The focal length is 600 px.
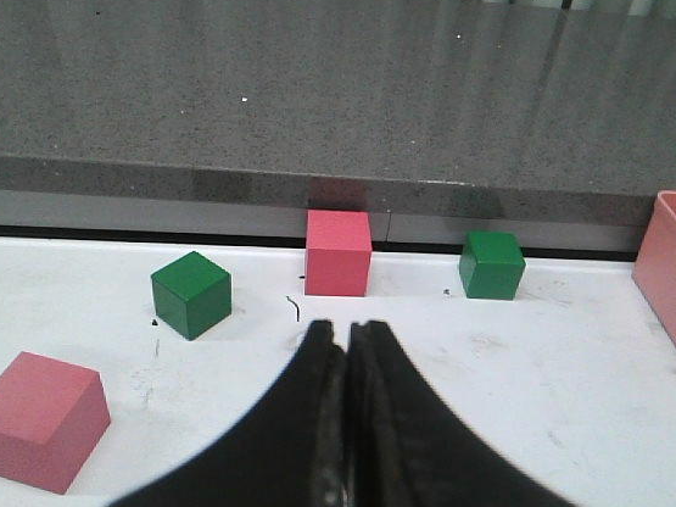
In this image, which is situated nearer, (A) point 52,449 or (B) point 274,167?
(A) point 52,449

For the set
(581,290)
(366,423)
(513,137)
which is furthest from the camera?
(513,137)

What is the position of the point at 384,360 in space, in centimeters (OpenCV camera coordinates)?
(0.8, 1.8, 10.3)

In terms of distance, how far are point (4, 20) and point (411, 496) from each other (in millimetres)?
918

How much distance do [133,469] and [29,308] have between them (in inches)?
7.72

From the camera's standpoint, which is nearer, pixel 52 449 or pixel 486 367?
pixel 52 449

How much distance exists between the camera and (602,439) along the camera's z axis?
1.589ft

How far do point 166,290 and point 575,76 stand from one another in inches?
25.33

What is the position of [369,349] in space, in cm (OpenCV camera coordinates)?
(0.6, 1.7, 10.8)

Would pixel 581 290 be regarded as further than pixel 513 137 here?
No

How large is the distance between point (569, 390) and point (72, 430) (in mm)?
391

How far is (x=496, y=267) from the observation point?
22.49 inches

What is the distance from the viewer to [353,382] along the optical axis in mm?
114

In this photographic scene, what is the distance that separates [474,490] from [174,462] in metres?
0.416

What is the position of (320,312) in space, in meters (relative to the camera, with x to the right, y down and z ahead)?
(-0.016, 0.056, 0.566)

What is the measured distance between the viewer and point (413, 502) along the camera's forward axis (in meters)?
0.065

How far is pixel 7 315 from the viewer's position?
53.4 cm

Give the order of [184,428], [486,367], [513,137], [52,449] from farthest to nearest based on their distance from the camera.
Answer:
[513,137]
[486,367]
[184,428]
[52,449]

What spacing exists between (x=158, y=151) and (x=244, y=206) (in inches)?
3.79

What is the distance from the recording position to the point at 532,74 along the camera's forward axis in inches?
32.28

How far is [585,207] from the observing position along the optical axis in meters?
0.610

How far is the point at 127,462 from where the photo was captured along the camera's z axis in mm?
438

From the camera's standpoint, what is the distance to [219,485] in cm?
6.4
